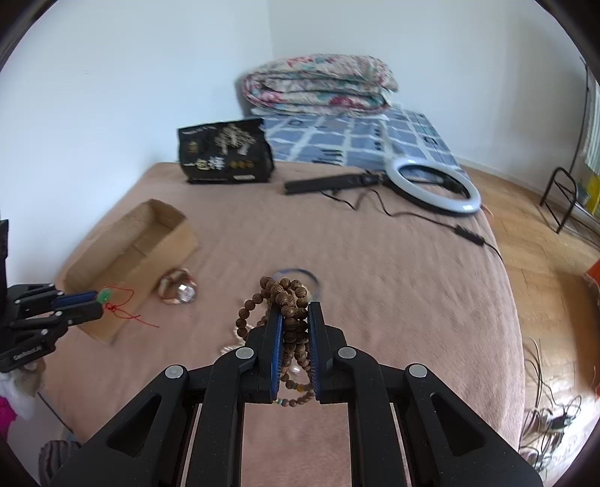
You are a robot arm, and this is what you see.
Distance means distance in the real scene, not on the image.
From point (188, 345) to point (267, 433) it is 14.6 centimetres.
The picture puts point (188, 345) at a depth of 25.4 centimetres.
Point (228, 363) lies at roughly 7.2 centimetres from the camera.
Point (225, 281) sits 32.3 centimetres from the camera.
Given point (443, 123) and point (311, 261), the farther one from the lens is point (443, 123).
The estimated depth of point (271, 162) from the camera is 51.2 centimetres.
